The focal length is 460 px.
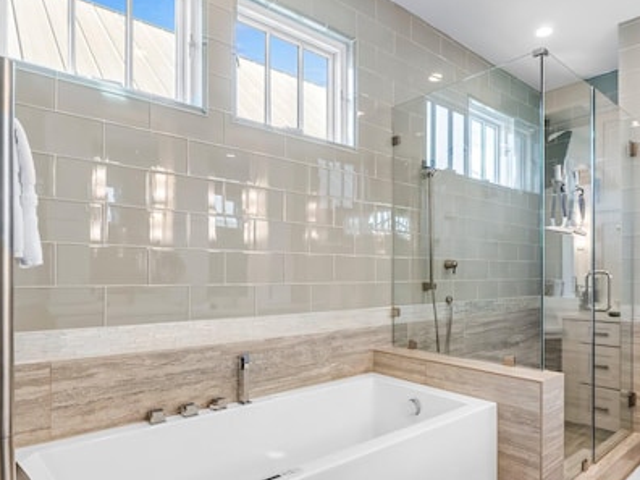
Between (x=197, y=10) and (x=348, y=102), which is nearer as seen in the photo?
(x=197, y=10)

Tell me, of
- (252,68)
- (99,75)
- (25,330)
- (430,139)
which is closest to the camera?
(25,330)

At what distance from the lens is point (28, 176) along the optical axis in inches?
44.0

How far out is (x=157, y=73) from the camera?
2.24m

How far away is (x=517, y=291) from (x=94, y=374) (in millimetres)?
2216

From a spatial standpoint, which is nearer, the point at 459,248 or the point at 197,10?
the point at 197,10

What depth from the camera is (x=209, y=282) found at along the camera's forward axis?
218cm

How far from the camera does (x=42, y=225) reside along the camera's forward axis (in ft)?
5.98

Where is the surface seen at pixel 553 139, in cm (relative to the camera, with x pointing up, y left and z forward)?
(56, -133, 253)

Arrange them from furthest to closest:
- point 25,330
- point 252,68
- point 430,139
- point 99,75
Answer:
1. point 430,139
2. point 252,68
3. point 99,75
4. point 25,330

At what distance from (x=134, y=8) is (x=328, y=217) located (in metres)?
1.30

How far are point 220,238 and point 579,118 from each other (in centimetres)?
224

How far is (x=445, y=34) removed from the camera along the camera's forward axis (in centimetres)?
344

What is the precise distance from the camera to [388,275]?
9.63 feet

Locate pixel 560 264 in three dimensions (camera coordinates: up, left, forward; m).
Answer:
(-0.14, -1.35, 2.44)

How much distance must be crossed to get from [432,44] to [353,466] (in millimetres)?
2955

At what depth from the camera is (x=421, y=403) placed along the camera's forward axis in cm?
220

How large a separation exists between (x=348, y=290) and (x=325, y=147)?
2.70 feet

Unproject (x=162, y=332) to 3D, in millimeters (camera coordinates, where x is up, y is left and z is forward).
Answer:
(-405, 668, 2030)

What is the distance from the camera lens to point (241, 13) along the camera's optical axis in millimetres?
2500

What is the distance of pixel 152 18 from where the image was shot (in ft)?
7.47

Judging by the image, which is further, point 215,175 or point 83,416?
point 215,175

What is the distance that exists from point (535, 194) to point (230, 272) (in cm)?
170
